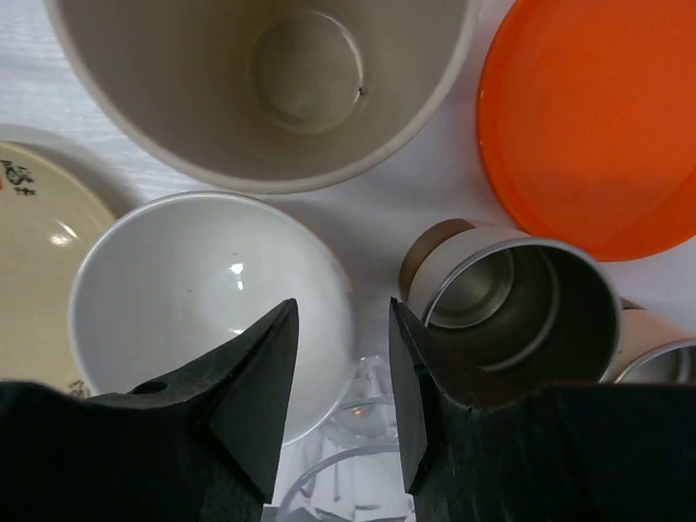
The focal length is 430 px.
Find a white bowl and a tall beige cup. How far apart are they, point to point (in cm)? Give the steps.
White bowl: at (194, 265), depth ≈ 22.6 cm
Tall beige cup: at (252, 95), depth ≈ 20.0 cm
Offset across the image ≈ 8.9 cm
Depth offset = 22.6 − 20.0 = 2.6 cm
Total distance = √(offset across the image² + depth offset²) = √(8.9² + 2.6²) = 9.3 cm
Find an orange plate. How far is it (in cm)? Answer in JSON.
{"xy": [588, 87], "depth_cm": 20.7}
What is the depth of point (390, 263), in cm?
23.3
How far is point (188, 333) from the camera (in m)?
0.23
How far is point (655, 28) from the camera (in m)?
0.20
